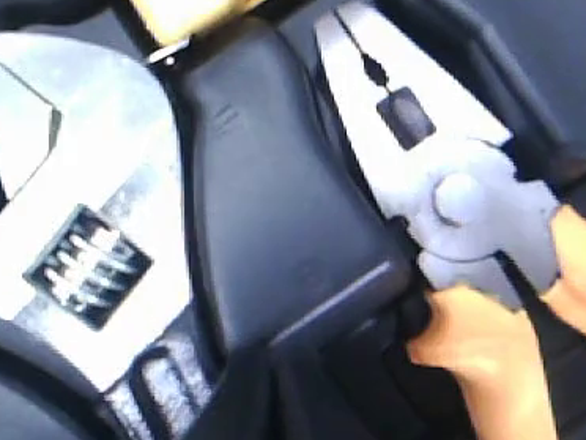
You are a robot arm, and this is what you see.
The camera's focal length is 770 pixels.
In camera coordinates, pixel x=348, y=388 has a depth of 14.2 cm.
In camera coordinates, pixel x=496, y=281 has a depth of 13.4 cm.
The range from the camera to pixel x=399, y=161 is 13.4 cm.
